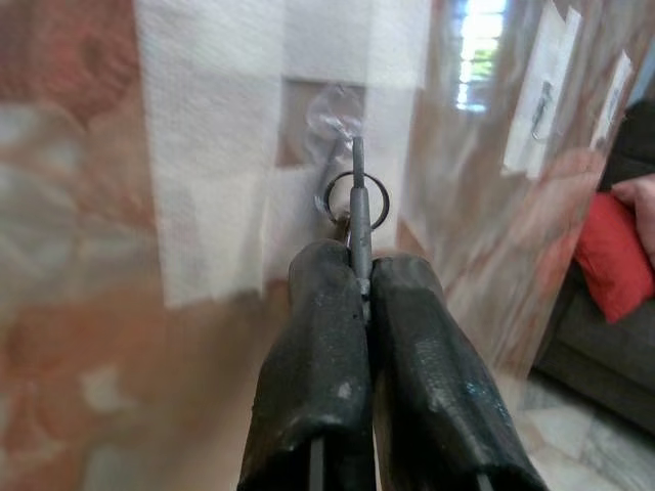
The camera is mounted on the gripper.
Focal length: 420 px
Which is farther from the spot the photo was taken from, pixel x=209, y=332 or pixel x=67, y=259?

pixel x=209, y=332

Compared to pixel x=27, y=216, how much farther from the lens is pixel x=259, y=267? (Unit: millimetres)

approximately 44 mm

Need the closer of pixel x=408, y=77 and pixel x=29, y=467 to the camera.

pixel x=29, y=467

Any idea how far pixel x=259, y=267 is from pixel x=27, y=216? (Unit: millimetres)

approximately 55 mm

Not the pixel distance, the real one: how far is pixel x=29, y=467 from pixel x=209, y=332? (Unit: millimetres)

approximately 45 mm

